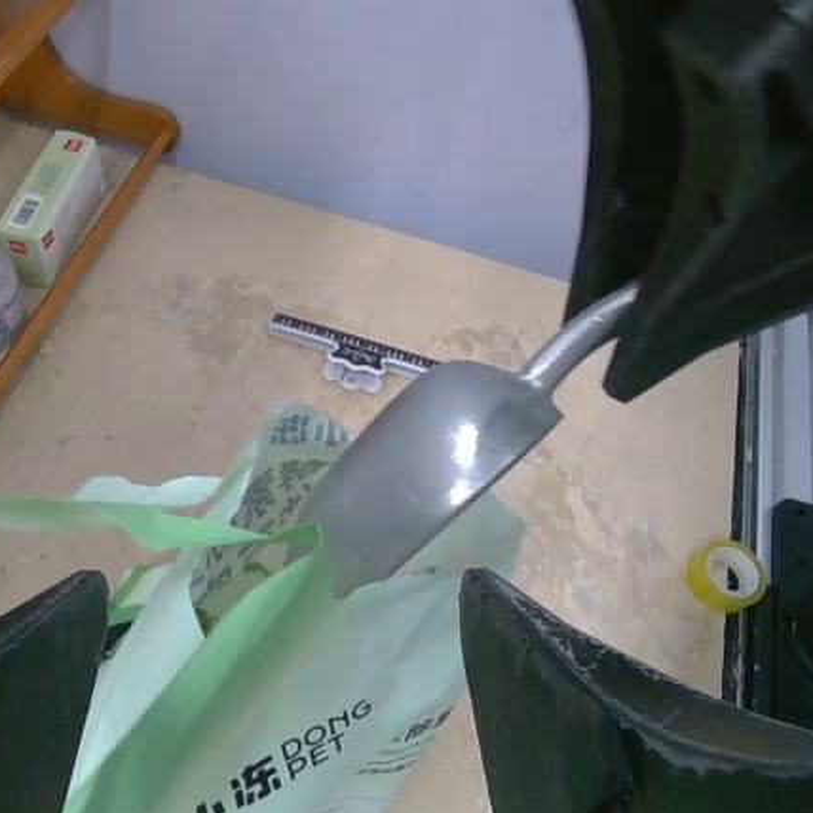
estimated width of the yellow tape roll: 5.0 centimetres
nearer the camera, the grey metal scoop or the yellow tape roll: The grey metal scoop
